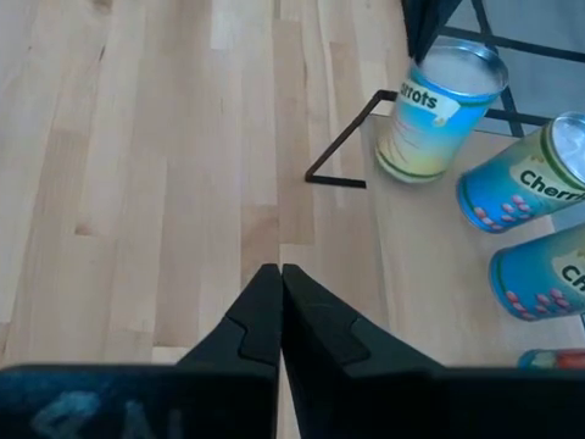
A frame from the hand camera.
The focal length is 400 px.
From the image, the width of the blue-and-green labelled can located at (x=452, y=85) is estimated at six centimetres.
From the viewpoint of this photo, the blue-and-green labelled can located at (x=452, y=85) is twenty-eight centimetres away.
